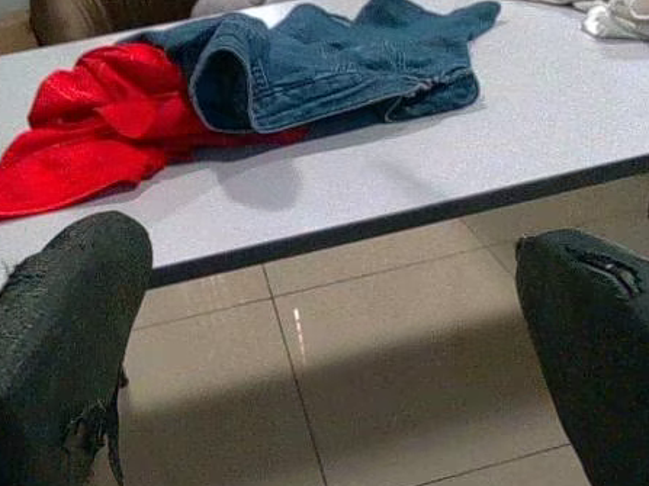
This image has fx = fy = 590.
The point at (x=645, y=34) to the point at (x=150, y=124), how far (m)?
The distance is about 0.485 m.
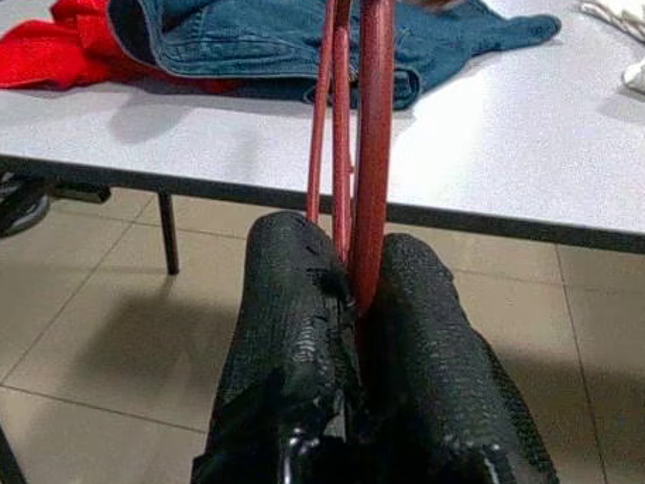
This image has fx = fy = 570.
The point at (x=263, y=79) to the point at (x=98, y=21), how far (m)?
The distance is about 0.171 m.
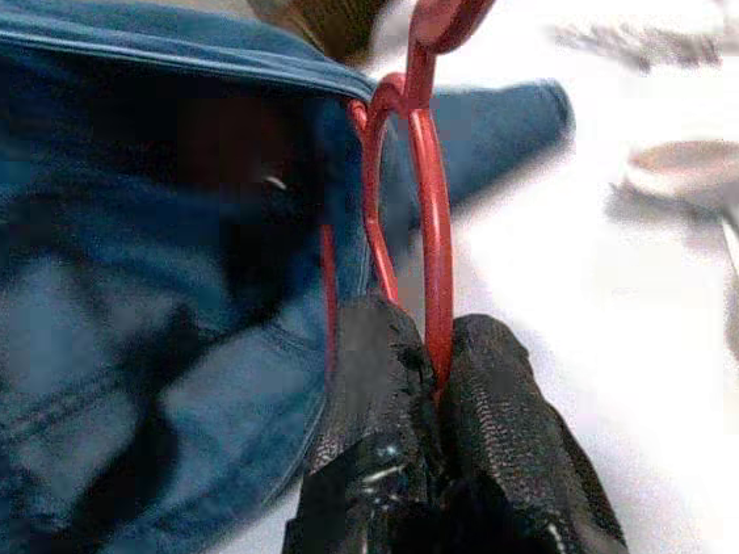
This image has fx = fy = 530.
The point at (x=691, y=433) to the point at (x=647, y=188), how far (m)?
The distance is about 0.094 m.
